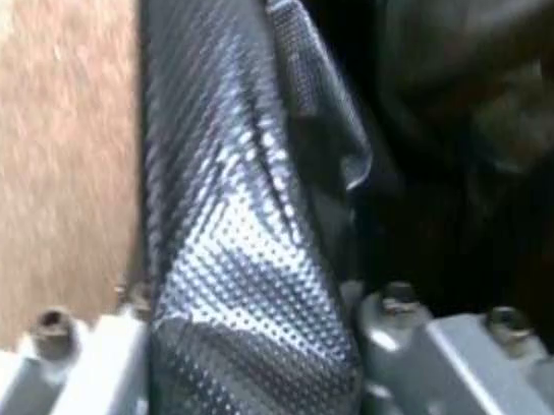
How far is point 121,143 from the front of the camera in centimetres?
32.6

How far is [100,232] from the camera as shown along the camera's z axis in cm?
30.6

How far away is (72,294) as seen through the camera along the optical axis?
0.291 meters

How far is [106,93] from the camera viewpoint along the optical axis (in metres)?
0.328

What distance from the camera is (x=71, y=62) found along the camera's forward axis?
0.321m

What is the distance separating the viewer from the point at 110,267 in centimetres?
30.5
